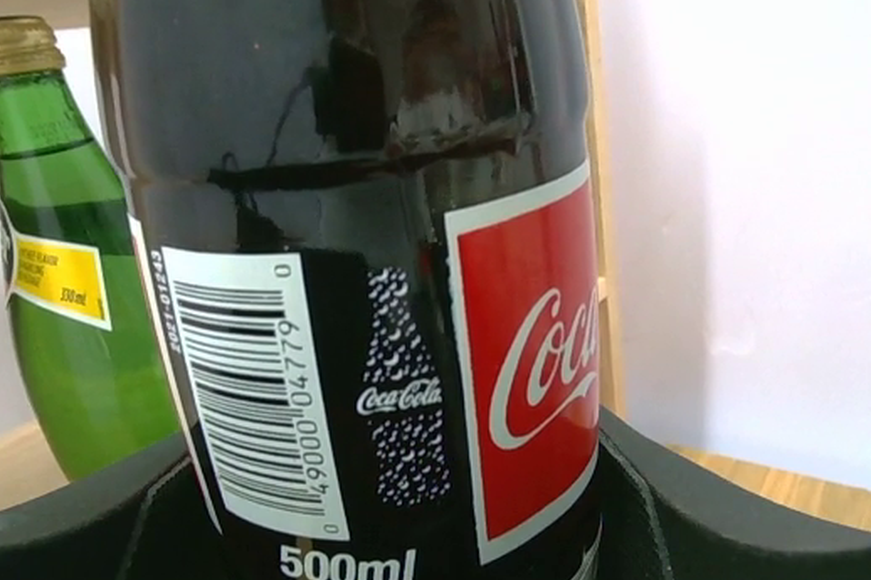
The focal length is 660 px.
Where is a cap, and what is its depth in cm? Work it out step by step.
Pixel: (12, 44)
Edge pixels: (4, 17), (12, 75)
Size in pixels = √((12 − 4)² + (75 − 17)²) = 59 px
Real size ≈ 1.6 cm
Depth = focal length × real size ÷ size in pixels = 660 × 1.6 ÷ 59 = 17.9 cm
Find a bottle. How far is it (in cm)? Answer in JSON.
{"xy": [342, 89], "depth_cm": 6.1}
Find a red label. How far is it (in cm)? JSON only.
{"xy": [522, 249], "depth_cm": 7.2}
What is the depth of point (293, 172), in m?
0.062
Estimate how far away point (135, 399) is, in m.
0.221
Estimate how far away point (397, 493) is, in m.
0.073
